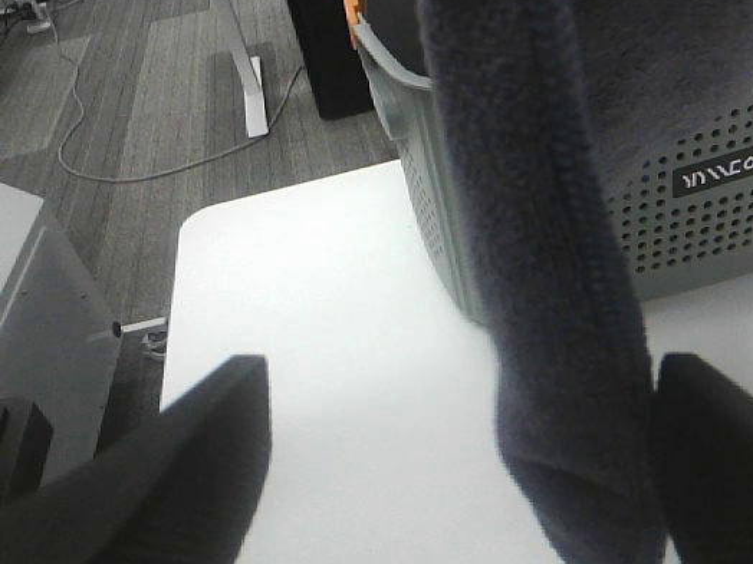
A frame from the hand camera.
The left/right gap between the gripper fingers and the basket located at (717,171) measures 0.162 m to the right.
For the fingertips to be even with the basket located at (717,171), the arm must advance 0.312 m.
